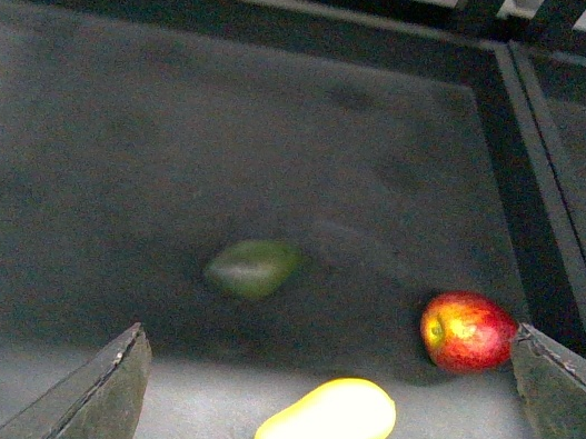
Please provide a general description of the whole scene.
The view looks down onto a dark, flat surface with a raised edge along the far and right sides. Three smooth, rounded items resembling fruit or vegetables lie apart from one another on it. The textured fingers of a gripper enter from the lower left and lower right.
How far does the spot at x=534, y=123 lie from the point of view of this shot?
Approximately 22.7 inches.
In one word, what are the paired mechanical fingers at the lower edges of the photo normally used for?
Grasping
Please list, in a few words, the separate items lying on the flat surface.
A green item, a red-and-yellow item, a yellow item
